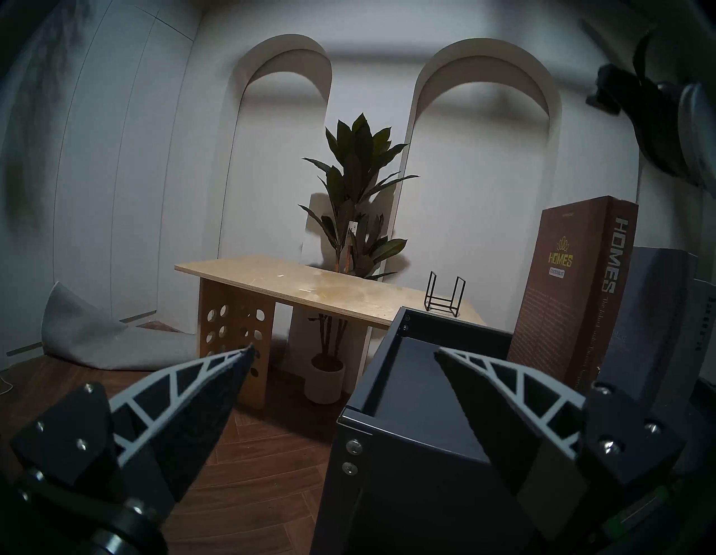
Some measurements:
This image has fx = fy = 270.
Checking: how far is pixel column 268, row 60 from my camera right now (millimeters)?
1771 millimeters
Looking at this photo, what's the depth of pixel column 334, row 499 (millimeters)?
193 millimeters
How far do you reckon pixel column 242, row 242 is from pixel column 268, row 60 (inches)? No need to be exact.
53 inches
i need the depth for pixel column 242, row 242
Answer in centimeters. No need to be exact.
199 centimeters
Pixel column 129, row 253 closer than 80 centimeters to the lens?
No
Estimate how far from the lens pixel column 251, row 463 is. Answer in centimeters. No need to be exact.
101 centimeters
